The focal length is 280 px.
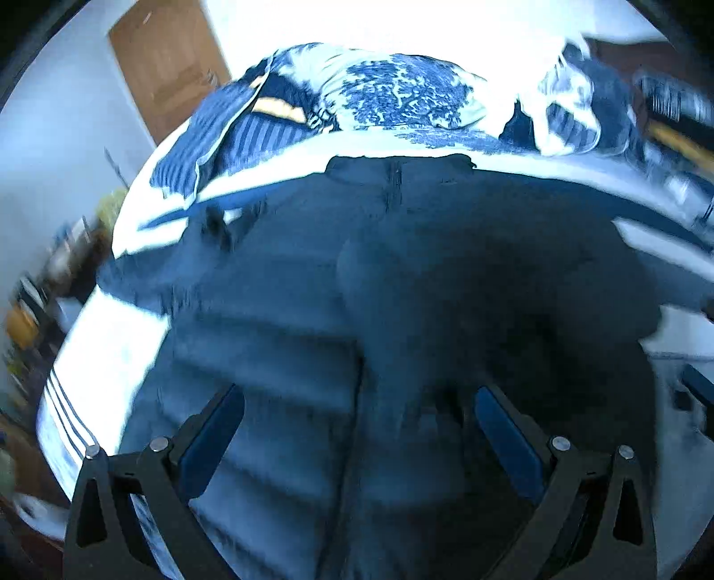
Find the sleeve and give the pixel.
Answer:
[491,285]

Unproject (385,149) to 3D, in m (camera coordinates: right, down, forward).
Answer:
(0.056, -0.307, 0.476)

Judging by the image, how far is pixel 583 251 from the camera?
181 millimetres

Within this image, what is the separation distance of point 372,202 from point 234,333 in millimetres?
194

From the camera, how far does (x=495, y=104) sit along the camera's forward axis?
408 millimetres

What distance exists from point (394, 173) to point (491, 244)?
0.167 meters

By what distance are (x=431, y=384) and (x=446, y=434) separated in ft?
0.102

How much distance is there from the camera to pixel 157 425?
6.42 inches

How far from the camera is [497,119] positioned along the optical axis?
42.0 cm

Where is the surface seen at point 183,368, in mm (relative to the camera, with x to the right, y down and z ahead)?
(-148, 54, 193)

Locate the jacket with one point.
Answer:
[277,338]

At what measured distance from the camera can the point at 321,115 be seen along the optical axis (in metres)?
0.627

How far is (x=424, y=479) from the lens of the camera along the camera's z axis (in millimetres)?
116

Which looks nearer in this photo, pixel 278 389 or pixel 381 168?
pixel 278 389

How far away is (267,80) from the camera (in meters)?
0.567

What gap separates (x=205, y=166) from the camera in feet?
1.970

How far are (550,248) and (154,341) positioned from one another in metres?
0.454

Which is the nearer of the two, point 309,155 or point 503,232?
point 503,232

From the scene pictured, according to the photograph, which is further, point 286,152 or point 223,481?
point 286,152
